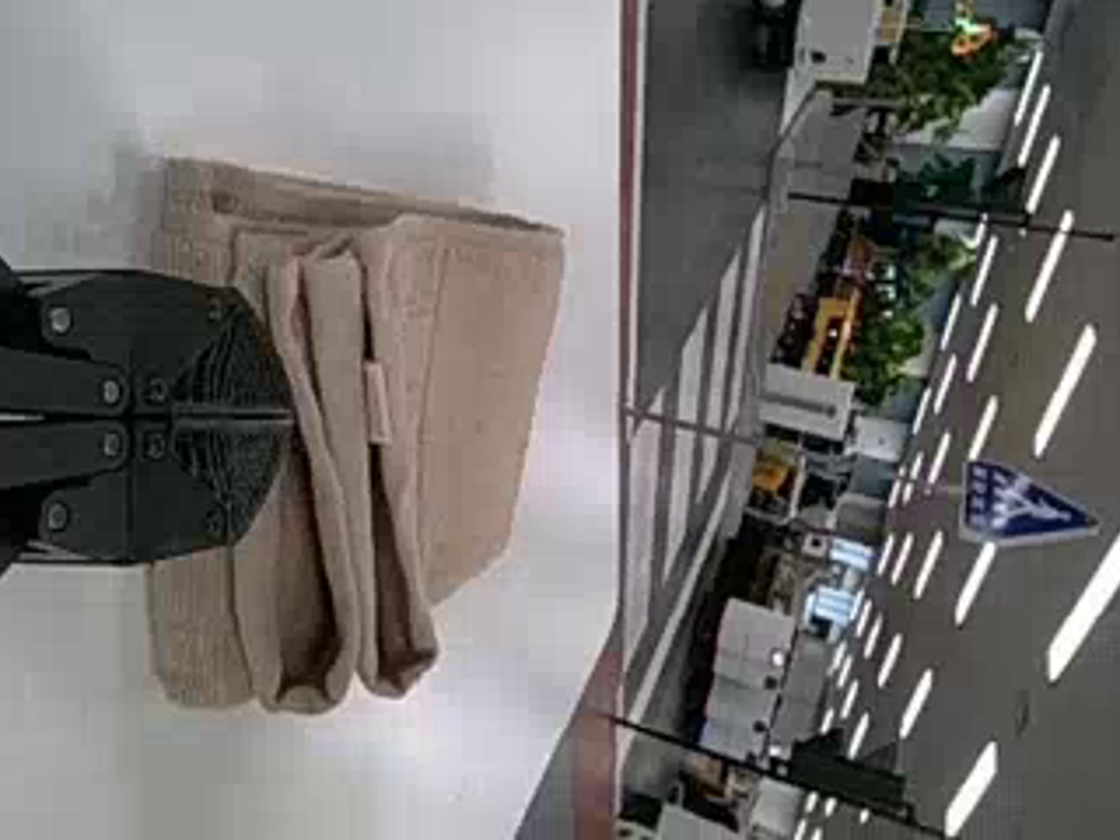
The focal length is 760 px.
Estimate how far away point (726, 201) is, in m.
4.935
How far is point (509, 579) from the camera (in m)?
0.553
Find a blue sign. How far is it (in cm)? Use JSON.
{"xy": [1013, 512], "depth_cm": 295.0}
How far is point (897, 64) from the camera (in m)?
7.621
